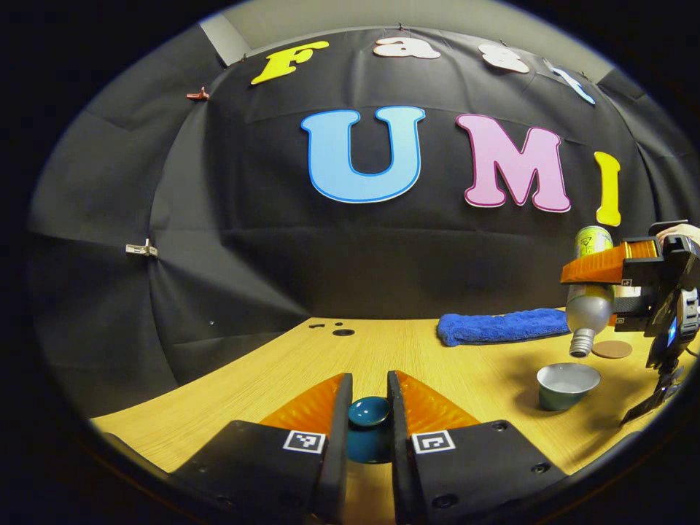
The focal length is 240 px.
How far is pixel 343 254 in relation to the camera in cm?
62.4

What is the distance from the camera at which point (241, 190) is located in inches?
23.62

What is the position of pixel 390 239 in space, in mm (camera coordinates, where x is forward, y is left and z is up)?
(593, -104, 68)

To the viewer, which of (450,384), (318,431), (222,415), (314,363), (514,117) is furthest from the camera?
(514,117)

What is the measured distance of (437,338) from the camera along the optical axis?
0.478 metres

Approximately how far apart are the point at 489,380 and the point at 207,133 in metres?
0.979

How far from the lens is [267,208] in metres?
0.606

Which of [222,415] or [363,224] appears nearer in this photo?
[222,415]

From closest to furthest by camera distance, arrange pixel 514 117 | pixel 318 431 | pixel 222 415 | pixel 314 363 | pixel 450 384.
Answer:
pixel 318 431 < pixel 222 415 < pixel 450 384 < pixel 314 363 < pixel 514 117

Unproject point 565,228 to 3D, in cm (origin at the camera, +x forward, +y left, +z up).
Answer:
(47.4, -64.2, 12.5)

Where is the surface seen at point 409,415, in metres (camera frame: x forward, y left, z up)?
(0.081, -0.025, -0.078)

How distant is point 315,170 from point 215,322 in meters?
0.551

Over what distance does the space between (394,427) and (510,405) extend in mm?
232

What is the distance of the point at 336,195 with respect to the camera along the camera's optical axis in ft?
1.866

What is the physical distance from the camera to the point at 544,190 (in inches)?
18.36

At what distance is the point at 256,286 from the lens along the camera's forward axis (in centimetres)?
66.6

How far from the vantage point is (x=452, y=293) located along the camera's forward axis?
0.596 m

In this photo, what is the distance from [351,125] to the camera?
53.8cm

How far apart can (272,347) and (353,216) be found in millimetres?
406

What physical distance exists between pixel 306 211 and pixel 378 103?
414mm

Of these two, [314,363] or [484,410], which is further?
[314,363]

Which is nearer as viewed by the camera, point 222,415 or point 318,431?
point 318,431

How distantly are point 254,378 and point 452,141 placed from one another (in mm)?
737
